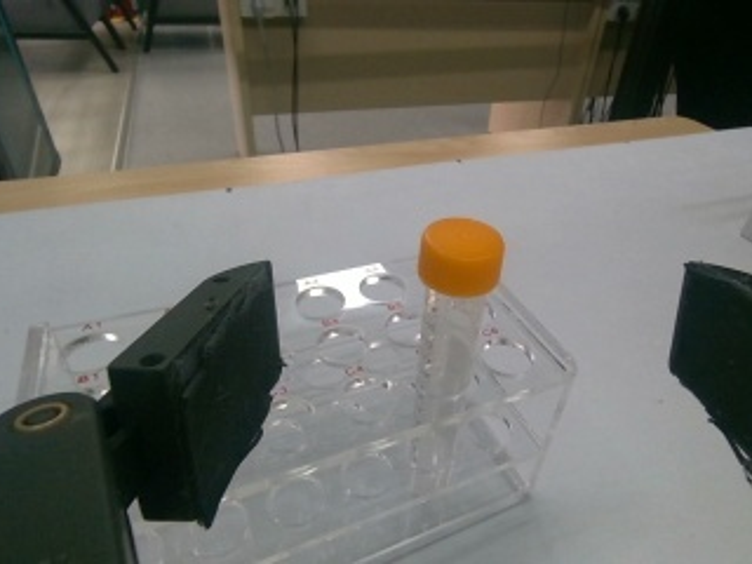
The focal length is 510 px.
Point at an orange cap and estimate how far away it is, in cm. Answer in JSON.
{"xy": [461, 247], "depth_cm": 12.4}
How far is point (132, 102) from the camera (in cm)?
248.5
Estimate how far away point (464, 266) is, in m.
0.121
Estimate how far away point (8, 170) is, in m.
1.231
